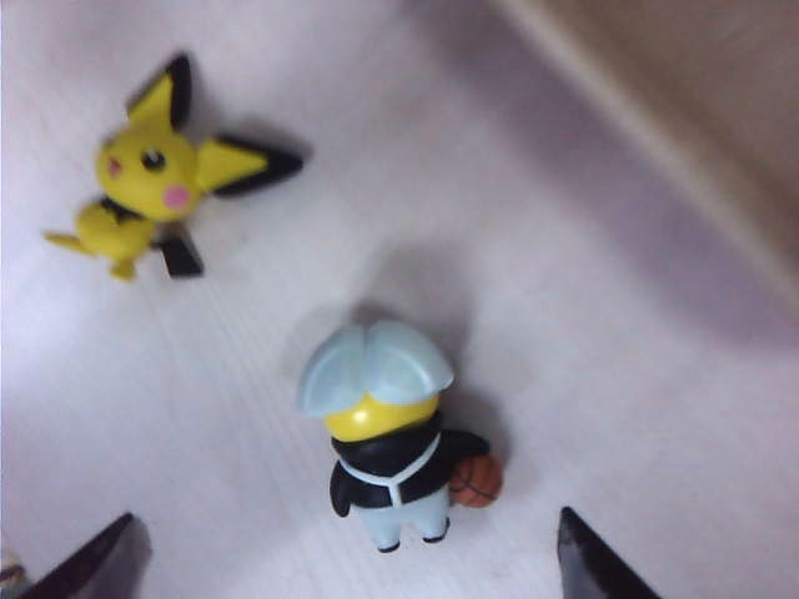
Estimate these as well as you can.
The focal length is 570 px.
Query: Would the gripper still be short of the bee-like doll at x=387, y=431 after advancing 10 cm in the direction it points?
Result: no
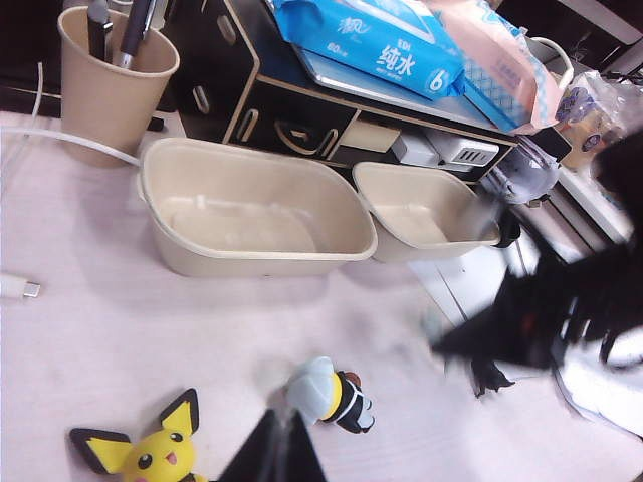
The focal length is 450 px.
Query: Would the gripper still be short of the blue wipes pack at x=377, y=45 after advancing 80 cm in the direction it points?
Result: no
